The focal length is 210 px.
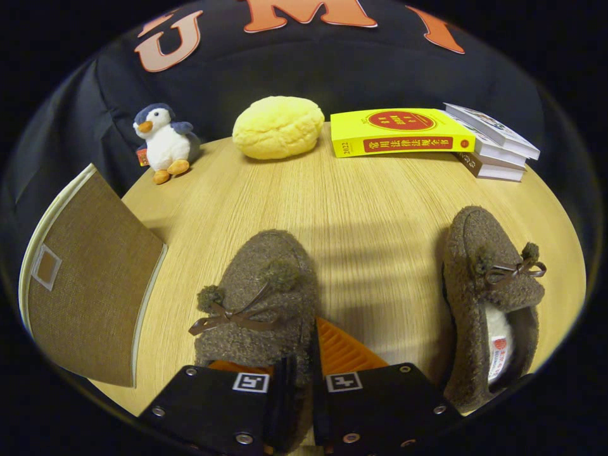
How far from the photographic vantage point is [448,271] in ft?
0.459

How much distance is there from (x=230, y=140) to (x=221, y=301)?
52.7 centimetres

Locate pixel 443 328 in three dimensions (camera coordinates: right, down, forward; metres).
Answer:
(0.130, 0.104, 0.137)

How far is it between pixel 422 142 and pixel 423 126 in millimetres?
48

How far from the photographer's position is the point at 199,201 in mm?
327

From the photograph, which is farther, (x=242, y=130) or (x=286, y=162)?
(x=286, y=162)

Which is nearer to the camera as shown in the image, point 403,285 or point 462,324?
point 462,324

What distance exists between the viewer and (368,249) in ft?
0.697

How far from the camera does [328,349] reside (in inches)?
3.79

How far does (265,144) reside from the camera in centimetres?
31.8

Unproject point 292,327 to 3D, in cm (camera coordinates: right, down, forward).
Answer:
(-0.7, 6.7, 10.9)

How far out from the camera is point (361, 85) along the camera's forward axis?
0.414 metres

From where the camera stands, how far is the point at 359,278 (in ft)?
0.631

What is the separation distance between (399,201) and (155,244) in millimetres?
336

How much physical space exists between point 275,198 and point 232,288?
0.190 m

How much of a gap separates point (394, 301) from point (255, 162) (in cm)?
35.6

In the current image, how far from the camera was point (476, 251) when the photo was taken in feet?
0.377

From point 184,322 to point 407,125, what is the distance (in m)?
0.478

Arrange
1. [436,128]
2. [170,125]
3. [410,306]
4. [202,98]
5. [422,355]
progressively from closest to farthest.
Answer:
[422,355], [410,306], [436,128], [170,125], [202,98]

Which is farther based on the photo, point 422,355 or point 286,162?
point 286,162

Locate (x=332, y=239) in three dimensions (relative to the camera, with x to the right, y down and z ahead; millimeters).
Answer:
(31, 15, 229)

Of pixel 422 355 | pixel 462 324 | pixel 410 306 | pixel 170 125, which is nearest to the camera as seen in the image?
pixel 462 324

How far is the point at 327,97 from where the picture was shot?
467 mm
